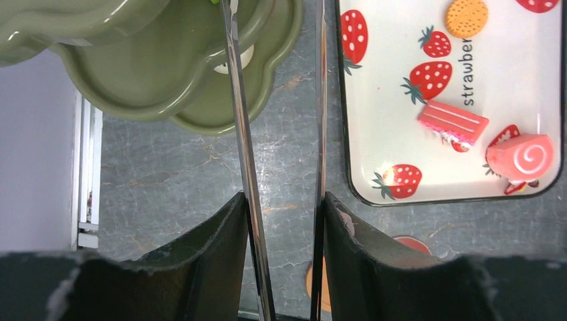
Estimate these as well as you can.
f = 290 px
On which side of the white strawberry-print tray located at (491, 73) does the gripper appear in the picture, right or left?
Left.
The pink swirl roll stays where it is. Does the white strawberry-print tray located at (491, 73) need to move up or down in the image to get there?
Down.
Would moving right or moving left take the gripper away from the pink swirl roll?
Left.
